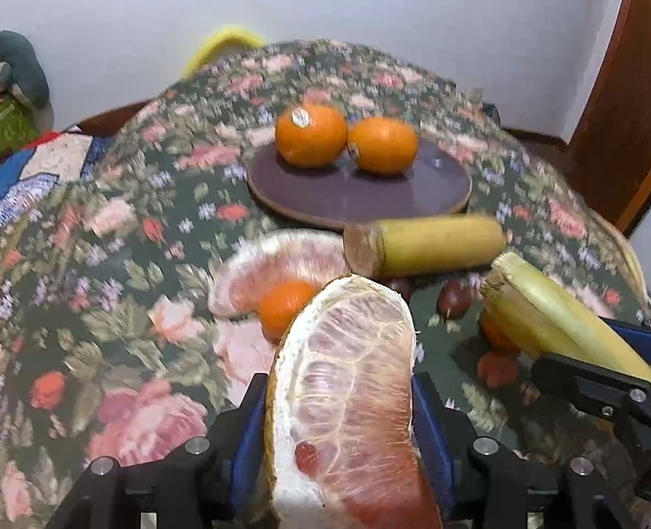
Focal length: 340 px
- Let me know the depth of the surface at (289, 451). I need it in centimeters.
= 8.5
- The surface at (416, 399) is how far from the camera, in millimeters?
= 100
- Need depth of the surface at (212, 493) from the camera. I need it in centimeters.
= 6.1
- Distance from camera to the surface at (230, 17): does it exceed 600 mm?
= yes
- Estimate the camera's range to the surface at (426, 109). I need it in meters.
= 0.457
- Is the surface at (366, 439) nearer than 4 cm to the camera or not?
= no
